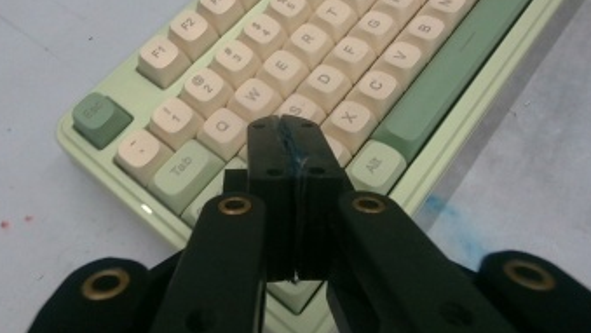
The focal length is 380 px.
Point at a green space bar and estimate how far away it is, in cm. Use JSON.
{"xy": [405, 129], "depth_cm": 14.4}
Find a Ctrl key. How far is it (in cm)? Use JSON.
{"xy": [101, 119], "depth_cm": 15.3}
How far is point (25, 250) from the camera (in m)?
0.173
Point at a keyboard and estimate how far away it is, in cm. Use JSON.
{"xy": [375, 49], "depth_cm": 16.5}
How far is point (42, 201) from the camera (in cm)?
18.3
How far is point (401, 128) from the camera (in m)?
0.145
